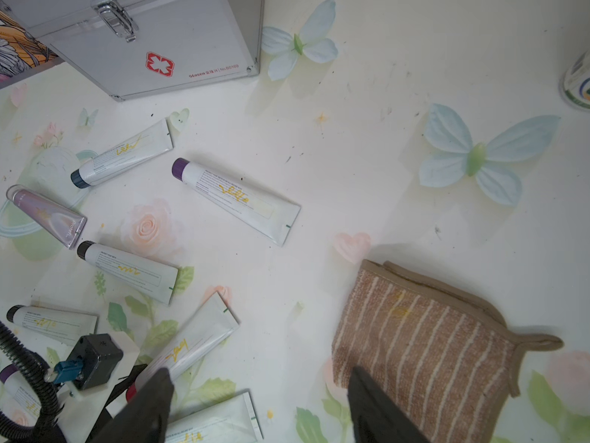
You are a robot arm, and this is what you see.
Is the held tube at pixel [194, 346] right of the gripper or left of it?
left

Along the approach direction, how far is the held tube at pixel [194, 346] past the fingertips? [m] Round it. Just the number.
0.16

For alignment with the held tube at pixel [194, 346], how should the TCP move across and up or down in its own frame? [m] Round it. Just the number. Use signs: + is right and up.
[-0.09, -0.18]

